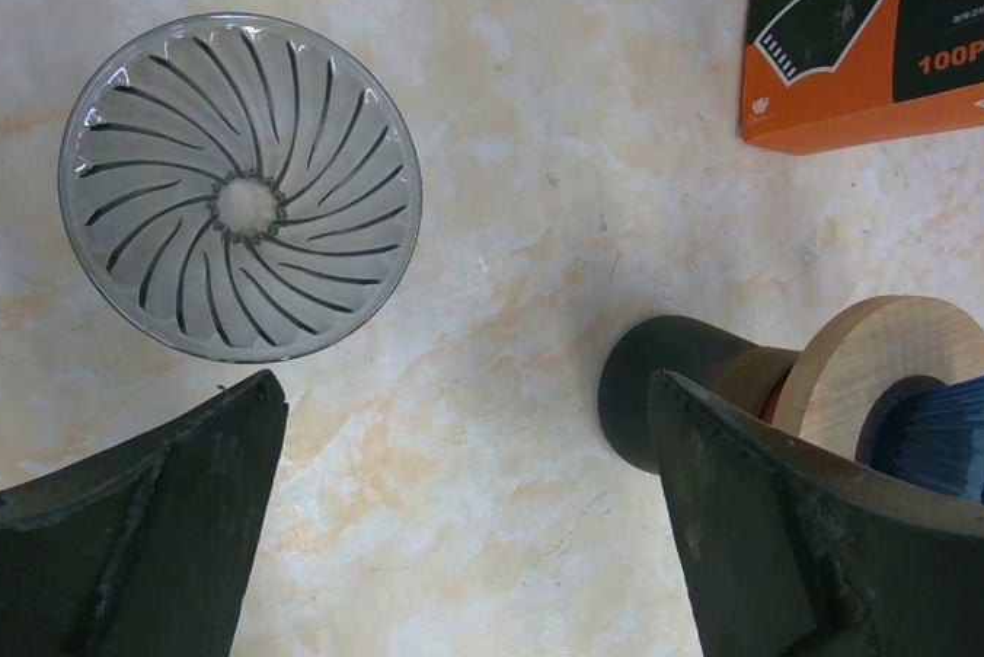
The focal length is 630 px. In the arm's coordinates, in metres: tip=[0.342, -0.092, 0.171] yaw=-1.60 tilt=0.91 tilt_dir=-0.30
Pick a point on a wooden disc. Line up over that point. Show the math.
Wooden disc: at (898, 337)
Going straight down, the gripper lands at: (356, 347)
Error right in the picture ≈ 0.173 m
Error up in the picture ≈ 0.009 m
Picture right, in the arm's axes = (cos(yaw), sin(yaw)) = (cos(-1.60), sin(-1.60)) = (-0.029, -1.000)
Picture up, in the arm's axes = (-sin(yaw), cos(yaw)) = (1.000, -0.029)
Move = error right · picture right + error up · picture up = 0.173 · (-0.029, -1.000) + 0.009 · (1.000, -0.029) = (0.004, -0.173) m
Goal = tip + move = (0.342, -0.092) + (0.004, -0.173) = (0.346, -0.265) m
Length of the move = √(0.004² + (-0.173)²) = 0.173 m
Lined up before moving (within 0.02 m)? 0.173 ≥ 0.02, so no
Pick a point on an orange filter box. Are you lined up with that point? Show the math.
Orange filter box: at (907, 45)
Going straight down, the gripper lands at: (356, 347)
Error right in the picture ≈ 0.235 m
Error up in the picture ≈ 0.140 m
Picture right, in the arm's axes = (cos(yaw), sin(yaw)) = (cos(-1.60), sin(-1.60)) = (-0.029, -1.000)
Picture up, in the arm's axes = (-sin(yaw), cos(yaw)) = (1.000, -0.029)
Move = error right · picture right + error up · picture up = 0.235 · (-0.029, -1.000) + 0.140 · (1.000, -0.029) = (0.133, -0.239) m
Goal = tip + move = (0.342, -0.092) + (0.133, -0.239) = (0.475, -0.331) m
Length of the move = √(0.133² + (-0.239)²) = 0.274 m
Lined up (within 0.02 m)? 0.274 ≥ 0.02, so no
